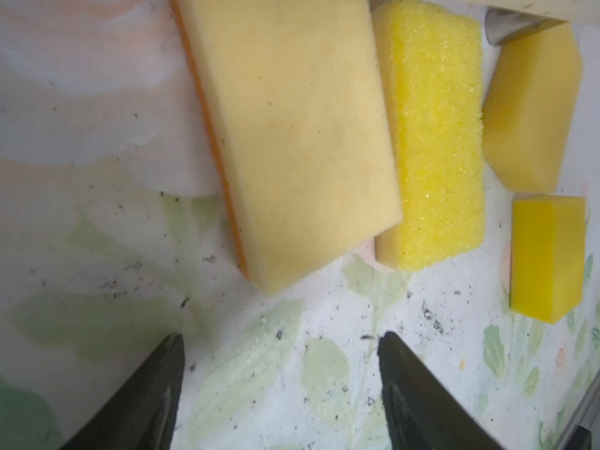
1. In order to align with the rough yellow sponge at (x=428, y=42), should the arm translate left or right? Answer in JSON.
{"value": "right"}
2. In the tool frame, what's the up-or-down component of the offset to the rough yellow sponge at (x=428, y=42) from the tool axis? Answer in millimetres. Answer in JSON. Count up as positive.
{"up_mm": 85}
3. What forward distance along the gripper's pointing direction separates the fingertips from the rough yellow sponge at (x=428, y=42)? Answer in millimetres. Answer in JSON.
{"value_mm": 84}
